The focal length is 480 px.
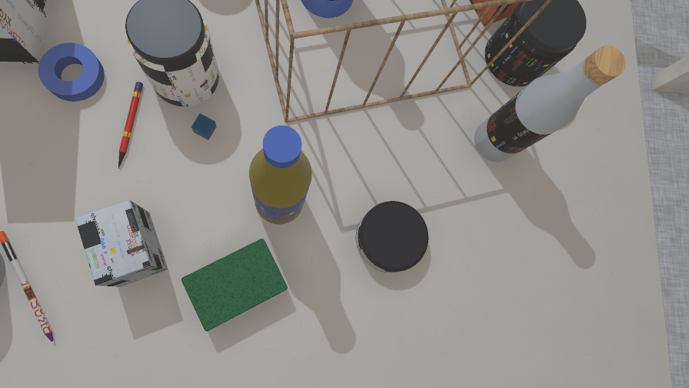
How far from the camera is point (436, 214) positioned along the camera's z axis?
61.9 centimetres

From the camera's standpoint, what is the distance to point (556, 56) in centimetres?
58.6

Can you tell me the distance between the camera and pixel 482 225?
62.4 cm

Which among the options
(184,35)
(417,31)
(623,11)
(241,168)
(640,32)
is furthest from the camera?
(640,32)

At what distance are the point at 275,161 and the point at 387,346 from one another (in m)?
0.314

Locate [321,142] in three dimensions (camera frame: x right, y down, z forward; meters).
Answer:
(-0.029, -0.067, 0.616)

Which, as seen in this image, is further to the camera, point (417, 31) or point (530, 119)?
point (417, 31)

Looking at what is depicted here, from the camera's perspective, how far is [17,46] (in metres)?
0.540

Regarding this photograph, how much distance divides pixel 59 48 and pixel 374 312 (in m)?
0.495

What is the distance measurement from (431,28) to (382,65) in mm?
200

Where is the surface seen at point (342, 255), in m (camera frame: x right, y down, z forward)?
(-0.002, 0.075, 0.591)

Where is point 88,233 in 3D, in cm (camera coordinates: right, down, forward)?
(-25.5, 3.9, 47.6)

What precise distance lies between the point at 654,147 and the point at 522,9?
110.8cm

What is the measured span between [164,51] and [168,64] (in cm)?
1.3

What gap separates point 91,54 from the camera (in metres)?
0.577

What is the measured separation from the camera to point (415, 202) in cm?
61.8

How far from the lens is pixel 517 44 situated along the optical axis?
59.2cm

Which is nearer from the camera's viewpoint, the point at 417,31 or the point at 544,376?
the point at 544,376

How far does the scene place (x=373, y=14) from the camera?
2.180 ft

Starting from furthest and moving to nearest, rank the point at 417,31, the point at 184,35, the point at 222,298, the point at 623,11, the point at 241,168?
the point at 623,11, the point at 417,31, the point at 241,168, the point at 222,298, the point at 184,35

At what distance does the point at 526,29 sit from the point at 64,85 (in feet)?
1.812

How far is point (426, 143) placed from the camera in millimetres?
637

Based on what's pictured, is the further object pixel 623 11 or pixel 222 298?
pixel 623 11
